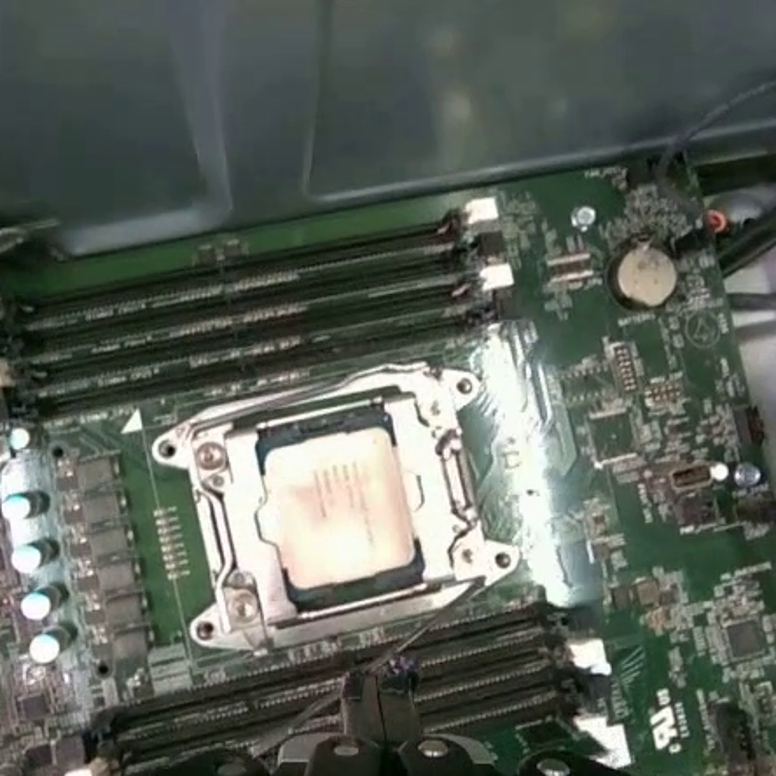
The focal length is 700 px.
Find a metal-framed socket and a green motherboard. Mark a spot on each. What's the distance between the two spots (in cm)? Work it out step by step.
Metal-framed socket: at (236, 554), depth ≈ 20.8 cm
Green motherboard: at (619, 453), depth ≈ 22.7 cm
Gap in the image plane ≈ 12.6 cm
Depth gap = 22.7 - 20.8 = 1.9 cm
Total distance = √(gap in the image plane² + depth gap²) = √(12.6² + 1.9²) = 12.7 cm
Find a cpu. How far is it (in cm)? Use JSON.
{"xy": [334, 509], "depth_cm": 20.9}
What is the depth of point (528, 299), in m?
0.227
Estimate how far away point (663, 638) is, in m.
0.225
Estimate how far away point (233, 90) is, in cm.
14.4
